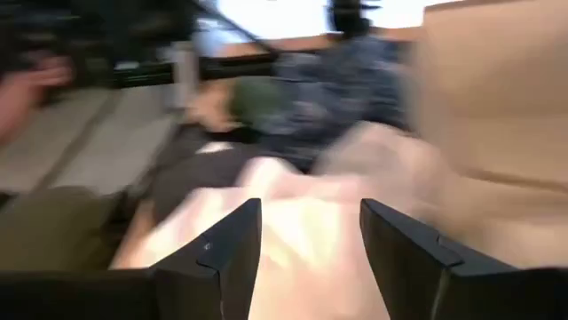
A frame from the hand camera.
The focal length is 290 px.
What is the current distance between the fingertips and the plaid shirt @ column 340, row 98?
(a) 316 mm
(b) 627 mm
(a) 316 mm
